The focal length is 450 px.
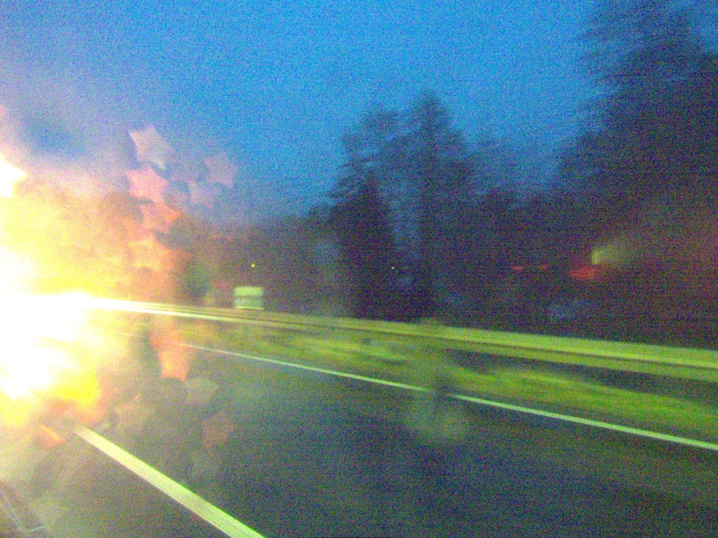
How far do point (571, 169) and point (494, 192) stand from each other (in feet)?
52.9

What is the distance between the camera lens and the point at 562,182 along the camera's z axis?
42.0 metres

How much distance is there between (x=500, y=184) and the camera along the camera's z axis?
28918 mm

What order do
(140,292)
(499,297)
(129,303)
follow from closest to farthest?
(129,303) < (499,297) < (140,292)

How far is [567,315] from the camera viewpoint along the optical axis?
3545cm

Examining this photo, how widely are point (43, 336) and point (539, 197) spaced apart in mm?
32587

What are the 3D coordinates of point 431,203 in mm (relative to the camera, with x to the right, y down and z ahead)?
(7642, -6700, 47280)

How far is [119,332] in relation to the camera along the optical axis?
1298 centimetres

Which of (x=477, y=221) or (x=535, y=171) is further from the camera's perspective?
(x=535, y=171)

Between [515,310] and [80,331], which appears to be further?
[515,310]

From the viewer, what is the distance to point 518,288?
29702mm

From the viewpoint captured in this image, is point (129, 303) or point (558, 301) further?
point (558, 301)

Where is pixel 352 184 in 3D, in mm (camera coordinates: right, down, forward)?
(-779, -10475, 56699)

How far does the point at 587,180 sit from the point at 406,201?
58.9ft

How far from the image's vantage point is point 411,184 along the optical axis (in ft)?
154

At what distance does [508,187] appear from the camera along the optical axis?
27.7 m

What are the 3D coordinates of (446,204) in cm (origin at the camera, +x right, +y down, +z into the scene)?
(780, -557, 3967)

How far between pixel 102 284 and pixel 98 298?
51.4 m

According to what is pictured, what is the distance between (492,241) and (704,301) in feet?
69.7

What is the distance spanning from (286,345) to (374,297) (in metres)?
24.4

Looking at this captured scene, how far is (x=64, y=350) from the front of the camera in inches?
375

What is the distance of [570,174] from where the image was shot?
40091 mm

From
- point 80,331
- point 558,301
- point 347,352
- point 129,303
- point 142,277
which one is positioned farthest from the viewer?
point 142,277
